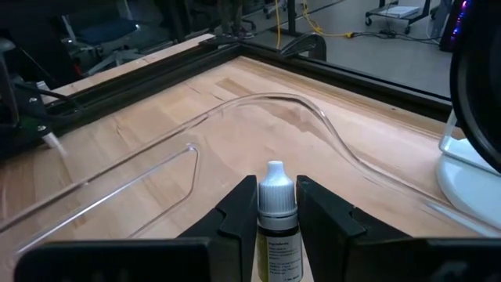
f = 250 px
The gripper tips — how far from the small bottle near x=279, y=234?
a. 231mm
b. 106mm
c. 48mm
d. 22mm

d

